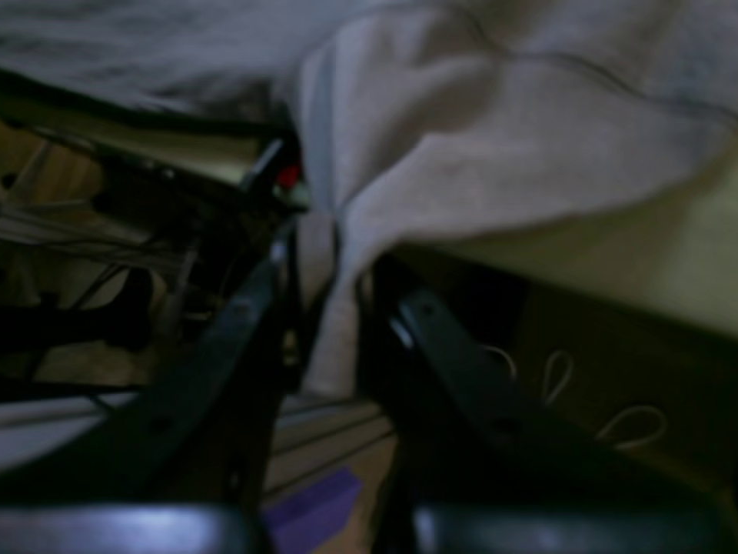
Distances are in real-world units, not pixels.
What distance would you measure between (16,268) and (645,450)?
2061 millimetres

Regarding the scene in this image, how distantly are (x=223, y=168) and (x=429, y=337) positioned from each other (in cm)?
22.7

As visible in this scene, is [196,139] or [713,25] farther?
[196,139]

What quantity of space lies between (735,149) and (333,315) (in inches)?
6.65

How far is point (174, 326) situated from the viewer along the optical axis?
4.110 feet

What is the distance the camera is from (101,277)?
1.354m

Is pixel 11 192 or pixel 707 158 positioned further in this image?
pixel 11 192

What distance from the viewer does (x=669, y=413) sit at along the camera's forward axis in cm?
76.0

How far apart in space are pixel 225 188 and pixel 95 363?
1403mm

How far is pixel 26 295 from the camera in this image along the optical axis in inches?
59.29

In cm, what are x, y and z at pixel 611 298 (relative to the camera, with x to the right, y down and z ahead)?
(9.5, 0.8, 17.3)

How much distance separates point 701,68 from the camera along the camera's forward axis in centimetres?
16.0

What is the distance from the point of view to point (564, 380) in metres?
0.814

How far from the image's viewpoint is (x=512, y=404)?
2.47 inches

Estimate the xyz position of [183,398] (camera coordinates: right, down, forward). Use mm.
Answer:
(-28, 18, 60)

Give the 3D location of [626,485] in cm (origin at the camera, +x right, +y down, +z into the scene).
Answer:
(2.9, 2.4, 5.0)

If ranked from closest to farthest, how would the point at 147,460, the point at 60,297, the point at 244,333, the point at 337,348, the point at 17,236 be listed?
the point at 147,460 < the point at 244,333 < the point at 337,348 < the point at 17,236 < the point at 60,297

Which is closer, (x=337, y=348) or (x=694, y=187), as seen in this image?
(x=337, y=348)

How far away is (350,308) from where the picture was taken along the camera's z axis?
0.100 metres

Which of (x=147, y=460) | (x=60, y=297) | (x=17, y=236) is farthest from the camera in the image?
(x=60, y=297)

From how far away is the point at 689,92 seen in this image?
15.8 cm

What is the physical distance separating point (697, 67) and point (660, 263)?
2.82 inches

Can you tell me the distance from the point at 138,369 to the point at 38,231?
546 mm
